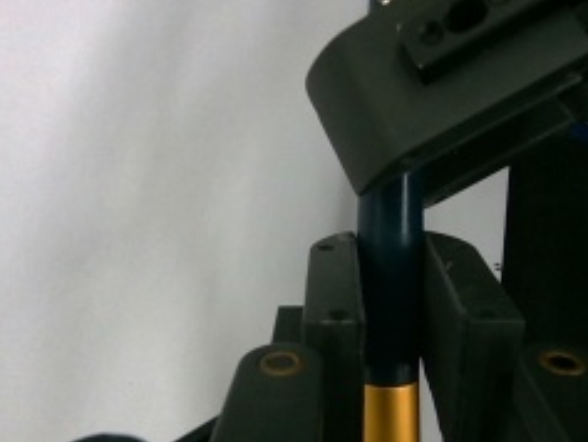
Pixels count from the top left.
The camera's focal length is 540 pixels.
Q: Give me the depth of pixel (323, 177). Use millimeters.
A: Around 180 mm.
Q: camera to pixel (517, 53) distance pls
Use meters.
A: The camera is 0.078 m from pixel (517, 53).
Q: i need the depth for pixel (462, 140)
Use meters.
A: 0.087 m from the camera.
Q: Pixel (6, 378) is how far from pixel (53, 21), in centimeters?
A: Roughly 10.3 cm in a straight line.
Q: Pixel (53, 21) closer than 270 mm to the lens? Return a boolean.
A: true
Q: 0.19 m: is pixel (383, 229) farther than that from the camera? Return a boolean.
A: false
